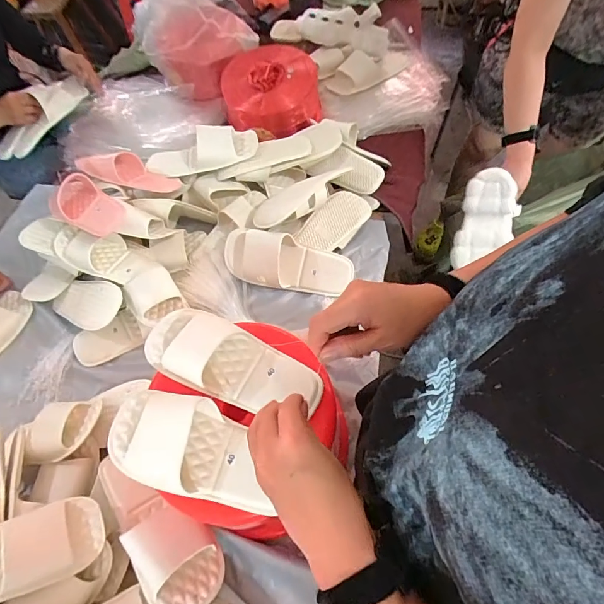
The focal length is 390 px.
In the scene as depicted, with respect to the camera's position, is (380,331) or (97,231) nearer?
(380,331)

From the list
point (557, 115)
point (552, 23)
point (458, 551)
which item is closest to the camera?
point (458, 551)

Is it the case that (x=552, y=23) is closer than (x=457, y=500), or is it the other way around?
(x=457, y=500)

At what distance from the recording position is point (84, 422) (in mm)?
653

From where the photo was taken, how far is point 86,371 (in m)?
0.788

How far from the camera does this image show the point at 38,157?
1.241m

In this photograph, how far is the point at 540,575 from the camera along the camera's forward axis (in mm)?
159

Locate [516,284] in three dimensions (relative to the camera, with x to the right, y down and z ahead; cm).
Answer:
(13.3, -1.1, 23.9)

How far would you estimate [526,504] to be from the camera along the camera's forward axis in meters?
0.172

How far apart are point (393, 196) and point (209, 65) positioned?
2.467ft

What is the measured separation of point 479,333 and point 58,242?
2.859 feet

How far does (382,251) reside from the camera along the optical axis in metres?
0.908

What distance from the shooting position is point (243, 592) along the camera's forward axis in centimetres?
58.4

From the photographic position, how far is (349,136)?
1.009m

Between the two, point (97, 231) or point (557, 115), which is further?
point (557, 115)

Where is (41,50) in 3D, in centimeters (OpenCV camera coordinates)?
(-87.6, -84.6, 130.2)

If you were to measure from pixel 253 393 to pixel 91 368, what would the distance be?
483 mm

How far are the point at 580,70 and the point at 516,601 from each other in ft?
4.116

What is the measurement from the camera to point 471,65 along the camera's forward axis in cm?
164.7

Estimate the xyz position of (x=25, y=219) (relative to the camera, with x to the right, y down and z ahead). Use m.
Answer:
(-0.765, -0.229, 1.069)

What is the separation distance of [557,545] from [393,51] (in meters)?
1.391

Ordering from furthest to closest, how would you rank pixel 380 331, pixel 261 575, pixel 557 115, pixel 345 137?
pixel 557 115 → pixel 345 137 → pixel 261 575 → pixel 380 331

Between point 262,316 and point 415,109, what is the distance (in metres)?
0.744
